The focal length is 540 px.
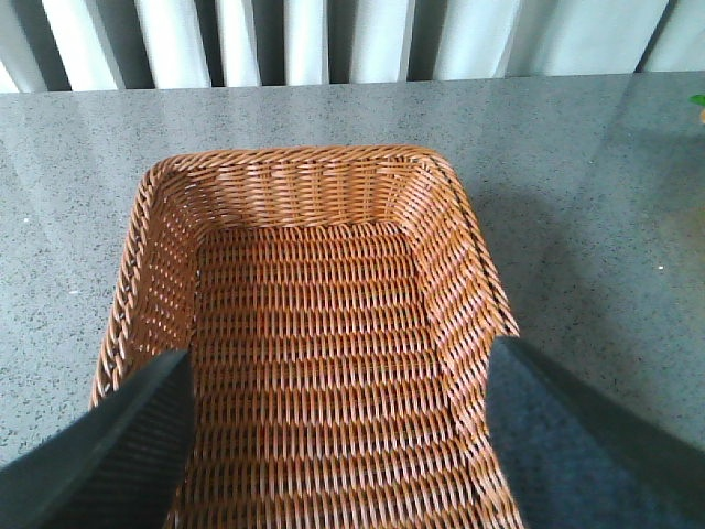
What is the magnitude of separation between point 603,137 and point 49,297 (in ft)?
1.810

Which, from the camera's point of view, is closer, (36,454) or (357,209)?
(36,454)

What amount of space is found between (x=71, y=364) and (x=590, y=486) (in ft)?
1.247

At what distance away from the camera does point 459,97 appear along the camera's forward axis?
2.060 feet

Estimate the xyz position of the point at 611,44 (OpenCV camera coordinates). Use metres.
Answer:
(0.313, -0.236, 0.659)

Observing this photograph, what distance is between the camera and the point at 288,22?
59.0cm

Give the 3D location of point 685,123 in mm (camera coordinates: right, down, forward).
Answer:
(372, -130, 610)

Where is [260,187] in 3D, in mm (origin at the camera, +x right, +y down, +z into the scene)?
(-76, -43, 442)

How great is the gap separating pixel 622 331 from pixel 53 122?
0.566 metres

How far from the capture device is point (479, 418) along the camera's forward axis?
1.075 feet

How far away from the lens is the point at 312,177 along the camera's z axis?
1.453ft

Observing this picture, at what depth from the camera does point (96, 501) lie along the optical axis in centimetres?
7.0

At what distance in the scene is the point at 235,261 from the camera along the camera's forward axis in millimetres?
427

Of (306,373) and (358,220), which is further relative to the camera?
(358,220)

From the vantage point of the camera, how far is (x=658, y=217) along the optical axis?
1.642 feet

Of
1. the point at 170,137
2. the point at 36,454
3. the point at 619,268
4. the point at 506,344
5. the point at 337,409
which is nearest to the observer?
the point at 36,454

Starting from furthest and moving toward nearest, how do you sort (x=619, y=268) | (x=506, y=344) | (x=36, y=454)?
(x=619, y=268)
(x=506, y=344)
(x=36, y=454)

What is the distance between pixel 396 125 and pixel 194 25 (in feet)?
0.774

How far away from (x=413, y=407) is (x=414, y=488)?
0.165 feet

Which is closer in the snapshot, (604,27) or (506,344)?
(506,344)

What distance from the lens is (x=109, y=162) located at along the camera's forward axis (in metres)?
0.522

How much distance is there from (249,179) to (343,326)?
0.143 m

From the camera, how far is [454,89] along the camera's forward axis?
0.638 m
